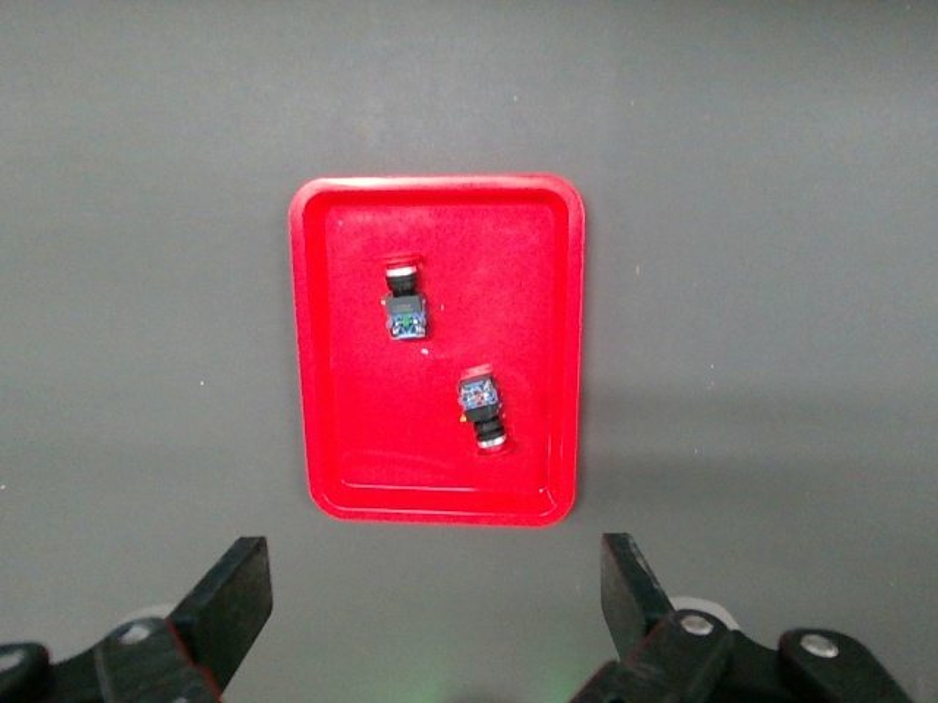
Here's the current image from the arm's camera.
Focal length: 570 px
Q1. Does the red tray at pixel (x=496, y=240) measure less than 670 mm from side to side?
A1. yes

